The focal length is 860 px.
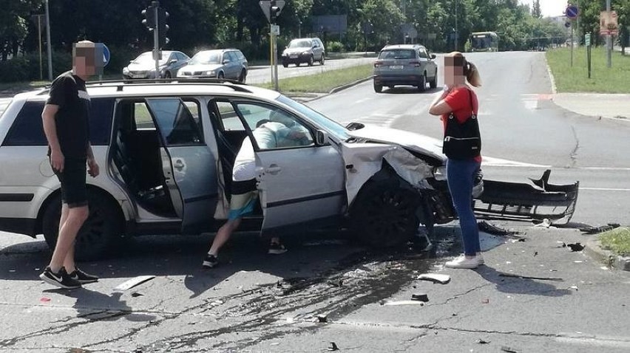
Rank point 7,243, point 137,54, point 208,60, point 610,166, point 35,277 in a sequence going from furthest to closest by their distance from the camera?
point 137,54 > point 208,60 > point 610,166 > point 7,243 > point 35,277

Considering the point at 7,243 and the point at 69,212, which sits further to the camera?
the point at 7,243

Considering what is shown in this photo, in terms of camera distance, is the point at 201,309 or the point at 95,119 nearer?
the point at 201,309

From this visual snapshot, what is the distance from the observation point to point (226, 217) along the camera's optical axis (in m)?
7.88

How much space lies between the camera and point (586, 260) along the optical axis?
304 inches

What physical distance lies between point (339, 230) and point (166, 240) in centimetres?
179

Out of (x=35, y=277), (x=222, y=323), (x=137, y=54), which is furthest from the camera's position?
(x=137, y=54)

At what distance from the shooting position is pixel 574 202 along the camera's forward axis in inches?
356

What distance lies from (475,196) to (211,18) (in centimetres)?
6000

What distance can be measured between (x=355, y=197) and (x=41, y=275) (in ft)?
9.37

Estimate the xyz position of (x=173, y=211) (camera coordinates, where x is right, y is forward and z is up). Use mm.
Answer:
(-1318, 8031, -327)

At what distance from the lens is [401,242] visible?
8.14 meters

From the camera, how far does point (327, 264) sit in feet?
25.2

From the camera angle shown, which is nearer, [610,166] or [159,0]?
[610,166]

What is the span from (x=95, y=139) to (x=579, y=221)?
5.23 meters

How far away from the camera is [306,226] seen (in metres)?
7.94

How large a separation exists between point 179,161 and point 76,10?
52115 millimetres

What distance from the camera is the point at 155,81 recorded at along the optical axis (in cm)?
852

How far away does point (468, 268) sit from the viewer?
7418 mm

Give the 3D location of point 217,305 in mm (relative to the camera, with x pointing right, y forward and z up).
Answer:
(-736, 6484, -970)

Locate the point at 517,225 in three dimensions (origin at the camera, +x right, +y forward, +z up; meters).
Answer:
(2.17, 9.23, -0.53)

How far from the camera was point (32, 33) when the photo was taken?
53.4 meters

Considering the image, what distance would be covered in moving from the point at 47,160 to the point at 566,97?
24.0m
